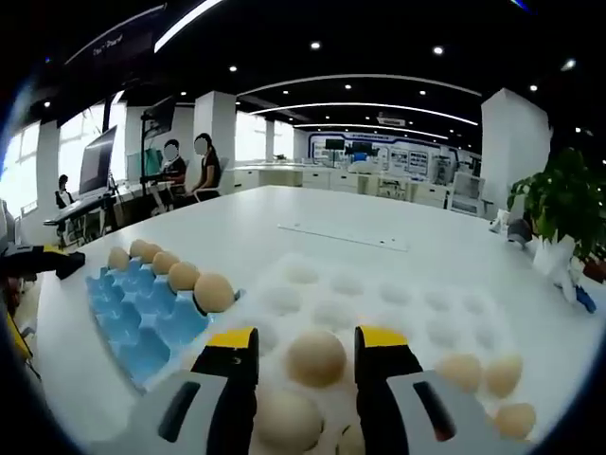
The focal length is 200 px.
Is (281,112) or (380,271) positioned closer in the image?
(380,271)

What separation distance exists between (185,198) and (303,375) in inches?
88.04

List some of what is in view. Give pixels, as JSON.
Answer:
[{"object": "tan egg", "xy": [315, 357]}]

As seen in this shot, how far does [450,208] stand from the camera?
2012 millimetres

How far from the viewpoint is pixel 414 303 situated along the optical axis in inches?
7.10

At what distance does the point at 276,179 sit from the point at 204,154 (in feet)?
5.179

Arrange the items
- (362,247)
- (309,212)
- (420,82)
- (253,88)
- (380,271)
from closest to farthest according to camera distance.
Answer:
(380,271)
(362,247)
(309,212)
(420,82)
(253,88)

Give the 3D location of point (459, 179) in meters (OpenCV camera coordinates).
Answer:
(2.051, -0.747, 2.019)

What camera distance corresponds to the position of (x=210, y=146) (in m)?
1.913

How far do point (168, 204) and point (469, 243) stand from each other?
8.032 feet

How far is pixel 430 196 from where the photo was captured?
6.983ft

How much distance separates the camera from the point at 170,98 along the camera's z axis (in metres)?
1.076

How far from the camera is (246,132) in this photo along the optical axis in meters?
5.004

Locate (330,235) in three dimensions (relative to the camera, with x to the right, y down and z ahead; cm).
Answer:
(5.3, 0.0, 42.8)

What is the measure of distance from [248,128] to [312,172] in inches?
145.39

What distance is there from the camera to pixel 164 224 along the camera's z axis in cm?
47.3

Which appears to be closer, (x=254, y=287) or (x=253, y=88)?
(x=254, y=287)

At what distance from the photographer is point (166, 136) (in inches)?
133.13
